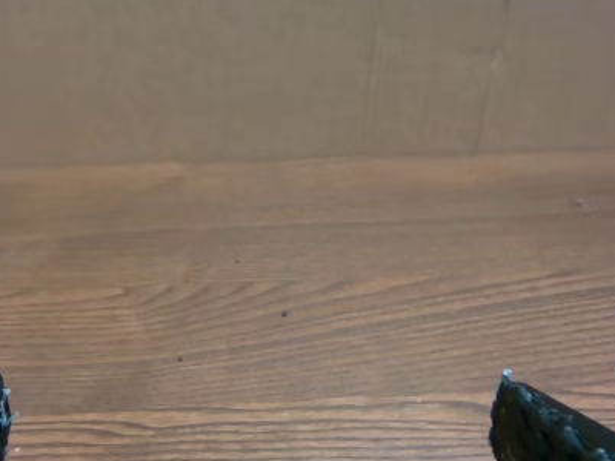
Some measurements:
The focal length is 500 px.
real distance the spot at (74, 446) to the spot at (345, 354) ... 6.9 inches.
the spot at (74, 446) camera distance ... 10.5 inches.
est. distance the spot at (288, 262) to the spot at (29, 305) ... 8.2 inches.
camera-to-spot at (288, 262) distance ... 16.9 inches.
